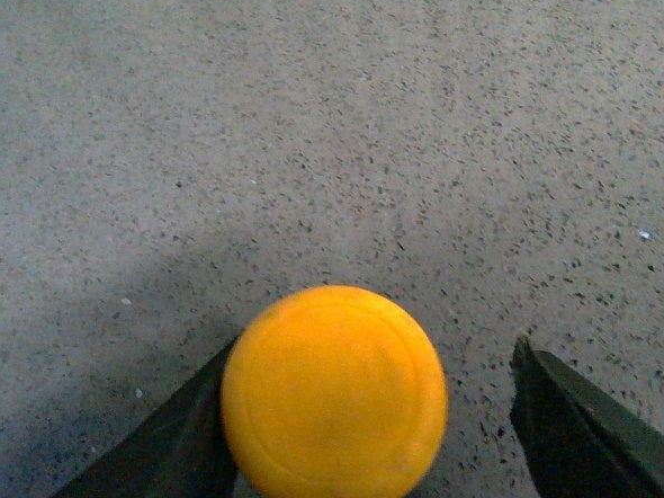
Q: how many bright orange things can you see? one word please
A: one
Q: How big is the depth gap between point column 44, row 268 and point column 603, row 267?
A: I'd say 4.8 cm.
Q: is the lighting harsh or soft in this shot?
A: it's fairly soft and dim, with no harsh glare on the surface.
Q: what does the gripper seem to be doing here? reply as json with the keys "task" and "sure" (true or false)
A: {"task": "reaching for or holding a rounded orange object near a speckled surface", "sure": false}
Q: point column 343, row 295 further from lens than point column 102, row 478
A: Yes
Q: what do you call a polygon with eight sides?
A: an octagon
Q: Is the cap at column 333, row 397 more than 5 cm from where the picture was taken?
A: Yes
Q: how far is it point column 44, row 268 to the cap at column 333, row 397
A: I get 17.1 cm.
